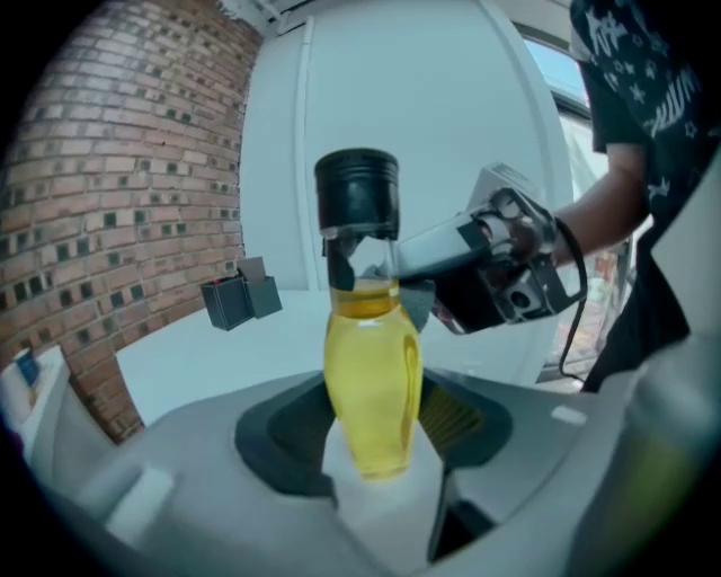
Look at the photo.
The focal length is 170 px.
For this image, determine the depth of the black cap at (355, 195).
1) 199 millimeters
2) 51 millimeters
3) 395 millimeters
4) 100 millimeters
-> 2
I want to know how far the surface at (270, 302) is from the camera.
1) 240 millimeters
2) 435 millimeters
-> 2
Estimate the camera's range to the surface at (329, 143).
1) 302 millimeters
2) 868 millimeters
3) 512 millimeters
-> 3
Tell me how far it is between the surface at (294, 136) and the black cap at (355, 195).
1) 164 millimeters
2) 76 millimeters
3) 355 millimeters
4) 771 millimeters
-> 4
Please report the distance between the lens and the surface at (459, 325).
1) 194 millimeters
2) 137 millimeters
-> 2
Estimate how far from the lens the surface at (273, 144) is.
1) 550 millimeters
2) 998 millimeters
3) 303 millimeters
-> 1
